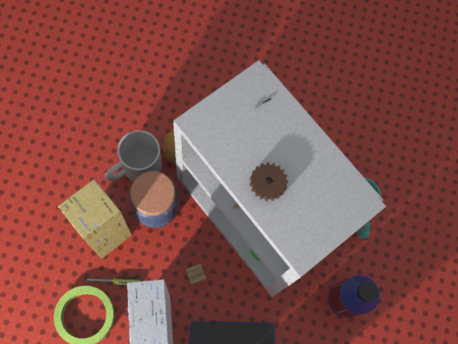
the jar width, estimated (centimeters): 8
